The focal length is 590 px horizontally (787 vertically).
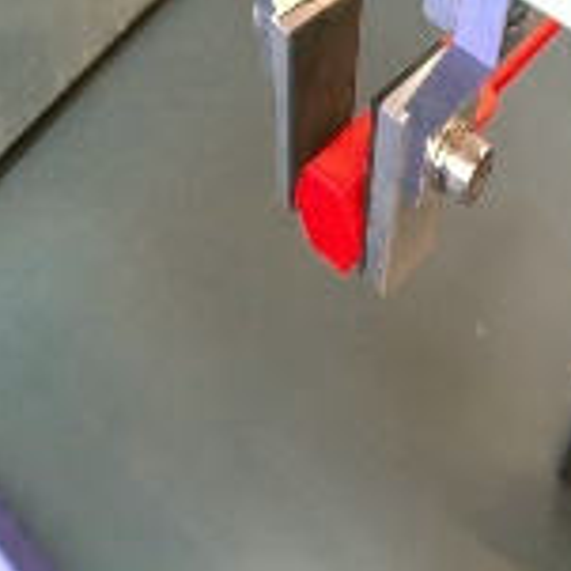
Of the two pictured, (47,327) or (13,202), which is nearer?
(47,327)

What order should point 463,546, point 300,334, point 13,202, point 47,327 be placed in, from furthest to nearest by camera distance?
point 13,202, point 47,327, point 300,334, point 463,546

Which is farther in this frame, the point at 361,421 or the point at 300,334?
the point at 300,334

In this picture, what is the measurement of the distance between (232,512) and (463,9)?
0.145 metres

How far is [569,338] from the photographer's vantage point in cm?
20.9

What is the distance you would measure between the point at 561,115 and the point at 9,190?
0.261 metres

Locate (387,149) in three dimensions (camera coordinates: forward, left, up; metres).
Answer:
(0.121, -0.021, 0.021)

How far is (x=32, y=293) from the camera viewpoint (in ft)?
0.868

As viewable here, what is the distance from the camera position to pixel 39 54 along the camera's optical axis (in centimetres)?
30.9

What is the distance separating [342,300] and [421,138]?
12.1 cm

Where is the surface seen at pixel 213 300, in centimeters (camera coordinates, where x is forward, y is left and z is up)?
(24.5, 2.9, -0.5)

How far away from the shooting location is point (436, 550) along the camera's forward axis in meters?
0.184

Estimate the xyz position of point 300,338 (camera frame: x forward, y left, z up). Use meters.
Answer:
(0.229, -0.006, -0.016)

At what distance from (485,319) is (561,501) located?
5.7 cm

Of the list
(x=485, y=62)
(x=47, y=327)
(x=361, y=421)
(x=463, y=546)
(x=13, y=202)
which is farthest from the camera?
(x=13, y=202)

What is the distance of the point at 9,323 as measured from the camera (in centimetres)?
25.9

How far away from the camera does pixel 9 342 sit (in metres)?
0.255

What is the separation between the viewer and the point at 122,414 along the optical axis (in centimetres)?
22.8

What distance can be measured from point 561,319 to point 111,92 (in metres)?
0.236

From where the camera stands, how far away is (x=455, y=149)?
0.115 m

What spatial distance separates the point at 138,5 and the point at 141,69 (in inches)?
1.23

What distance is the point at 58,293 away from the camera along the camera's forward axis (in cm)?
26.2

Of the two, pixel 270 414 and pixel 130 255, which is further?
pixel 130 255
